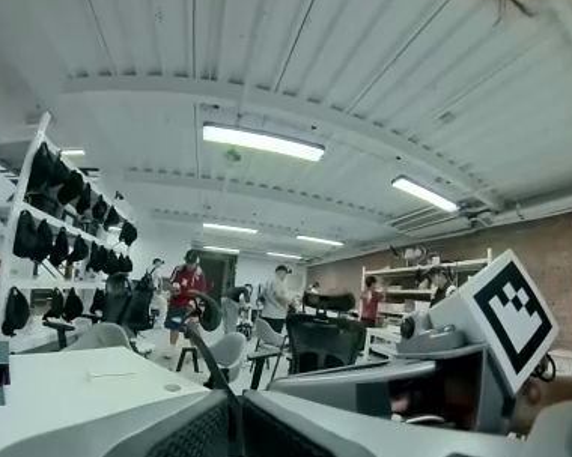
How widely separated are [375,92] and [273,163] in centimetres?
168.5

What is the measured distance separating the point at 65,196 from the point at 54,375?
1317 millimetres

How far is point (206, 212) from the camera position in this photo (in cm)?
478.6

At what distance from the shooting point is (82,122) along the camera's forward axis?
6.456 feet

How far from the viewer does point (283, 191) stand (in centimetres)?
415.7

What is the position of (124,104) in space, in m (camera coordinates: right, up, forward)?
(-1.642, 1.456, 2.013)

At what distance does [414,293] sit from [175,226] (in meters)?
5.085

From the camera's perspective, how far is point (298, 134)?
8.895ft

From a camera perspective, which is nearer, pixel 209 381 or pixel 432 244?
pixel 209 381

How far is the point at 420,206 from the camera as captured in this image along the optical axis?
419.9 cm

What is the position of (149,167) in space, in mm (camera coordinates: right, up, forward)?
(-2152, 1092, 3321)

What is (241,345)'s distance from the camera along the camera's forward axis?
145.0 cm

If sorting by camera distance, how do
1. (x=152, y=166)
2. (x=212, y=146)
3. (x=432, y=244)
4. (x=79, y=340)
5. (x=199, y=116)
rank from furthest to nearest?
1. (x=432, y=244)
2. (x=152, y=166)
3. (x=212, y=146)
4. (x=199, y=116)
5. (x=79, y=340)

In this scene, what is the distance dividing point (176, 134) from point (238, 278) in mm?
3204

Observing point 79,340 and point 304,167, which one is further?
point 304,167

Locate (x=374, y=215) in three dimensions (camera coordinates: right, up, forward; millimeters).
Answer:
(1786, 289, 4740)

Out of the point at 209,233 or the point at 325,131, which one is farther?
the point at 209,233

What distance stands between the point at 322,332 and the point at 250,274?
11.975 ft

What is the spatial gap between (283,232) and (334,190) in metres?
1.535

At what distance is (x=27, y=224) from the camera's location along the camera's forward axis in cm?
74.5

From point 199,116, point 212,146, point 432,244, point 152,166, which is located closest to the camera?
point 199,116

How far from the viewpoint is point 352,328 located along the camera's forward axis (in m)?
1.324

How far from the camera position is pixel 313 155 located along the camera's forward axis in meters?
2.462
